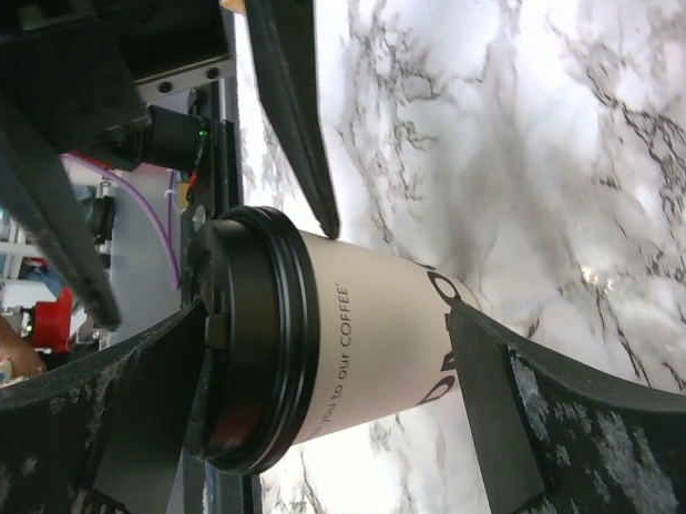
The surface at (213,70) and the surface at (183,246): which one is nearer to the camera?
the surface at (213,70)
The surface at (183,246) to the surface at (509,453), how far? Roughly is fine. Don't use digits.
forty-eight centimetres
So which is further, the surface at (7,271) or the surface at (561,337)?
the surface at (7,271)
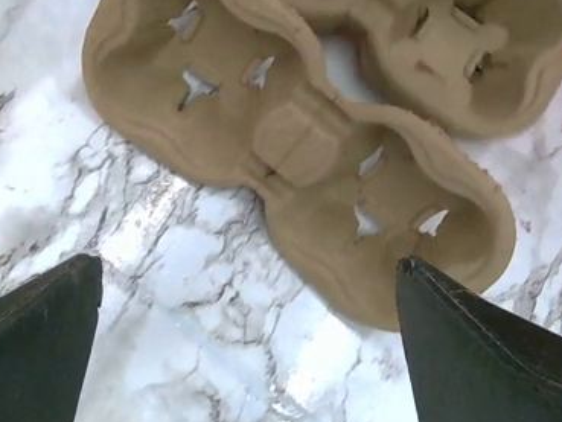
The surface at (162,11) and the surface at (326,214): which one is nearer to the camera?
the surface at (162,11)
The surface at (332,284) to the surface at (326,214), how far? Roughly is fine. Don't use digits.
four centimetres
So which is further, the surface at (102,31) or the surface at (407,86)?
the surface at (407,86)
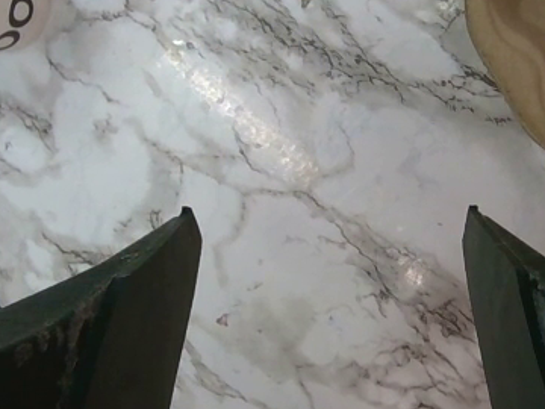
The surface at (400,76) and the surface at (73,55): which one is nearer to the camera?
the surface at (400,76)
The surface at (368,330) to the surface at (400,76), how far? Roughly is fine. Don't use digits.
fourteen centimetres
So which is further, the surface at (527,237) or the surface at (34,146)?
the surface at (34,146)
